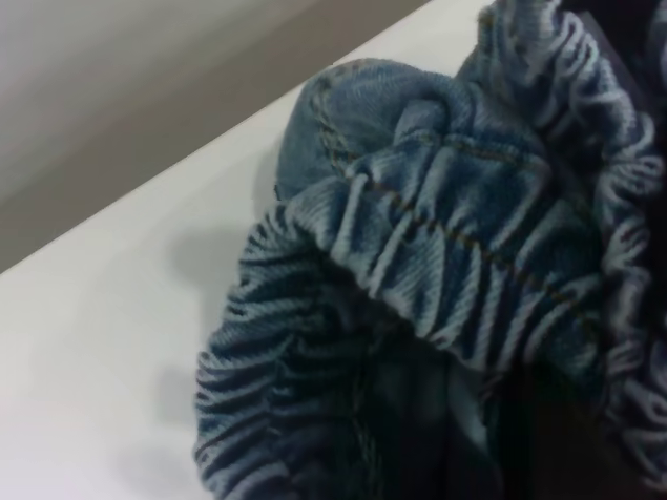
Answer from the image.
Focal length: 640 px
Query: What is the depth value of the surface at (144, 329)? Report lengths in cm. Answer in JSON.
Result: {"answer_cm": 30.7}
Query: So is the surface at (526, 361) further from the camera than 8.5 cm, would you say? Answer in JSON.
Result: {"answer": true}
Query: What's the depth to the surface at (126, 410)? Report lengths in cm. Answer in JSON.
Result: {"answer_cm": 30.0}
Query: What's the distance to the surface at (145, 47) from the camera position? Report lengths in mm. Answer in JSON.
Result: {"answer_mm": 338}
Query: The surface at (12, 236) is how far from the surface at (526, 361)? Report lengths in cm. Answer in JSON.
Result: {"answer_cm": 28.5}
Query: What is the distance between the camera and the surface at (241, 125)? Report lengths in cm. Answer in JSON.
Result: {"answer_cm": 33.0}
